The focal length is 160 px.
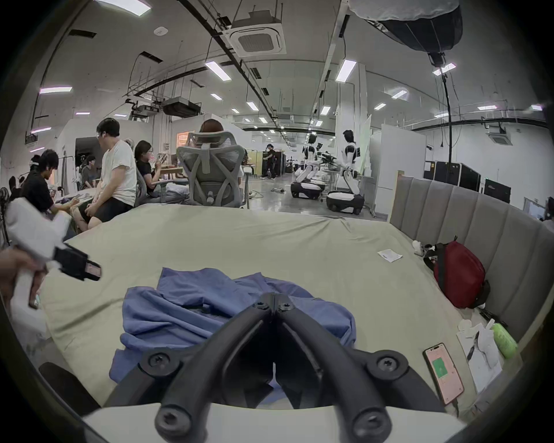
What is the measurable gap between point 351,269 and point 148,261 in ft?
2.31

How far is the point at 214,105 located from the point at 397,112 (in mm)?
7977

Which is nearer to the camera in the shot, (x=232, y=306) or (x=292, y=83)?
(x=232, y=306)

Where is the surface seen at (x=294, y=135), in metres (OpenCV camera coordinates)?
(0.795, -3.855, 6.713)

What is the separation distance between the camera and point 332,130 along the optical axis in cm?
635.9

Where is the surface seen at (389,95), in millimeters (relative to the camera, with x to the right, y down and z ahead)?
(4608, -5150, 4351)

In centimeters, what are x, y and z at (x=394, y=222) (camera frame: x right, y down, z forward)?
(78.7, 0.8, 92.8)

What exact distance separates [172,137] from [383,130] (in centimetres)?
773.5

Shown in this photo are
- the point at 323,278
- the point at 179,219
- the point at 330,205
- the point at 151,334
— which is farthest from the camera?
the point at 330,205

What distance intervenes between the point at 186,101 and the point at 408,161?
744.9 centimetres

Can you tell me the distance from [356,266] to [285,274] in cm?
25.6

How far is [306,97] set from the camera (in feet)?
19.46

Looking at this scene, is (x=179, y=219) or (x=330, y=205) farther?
(x=330, y=205)

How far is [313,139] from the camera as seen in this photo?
11.527 ft

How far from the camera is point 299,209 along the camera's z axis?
117.10 inches

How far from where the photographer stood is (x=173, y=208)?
3.432ft

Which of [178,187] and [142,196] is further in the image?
[178,187]

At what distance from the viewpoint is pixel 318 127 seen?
256.59 inches

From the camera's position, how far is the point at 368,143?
2966mm

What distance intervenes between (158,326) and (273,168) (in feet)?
22.50

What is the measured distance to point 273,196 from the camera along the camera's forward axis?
3.88 m

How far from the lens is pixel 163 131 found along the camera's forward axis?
5469mm

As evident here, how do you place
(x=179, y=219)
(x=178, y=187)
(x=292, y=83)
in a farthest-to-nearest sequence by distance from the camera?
1. (x=292, y=83)
2. (x=178, y=187)
3. (x=179, y=219)
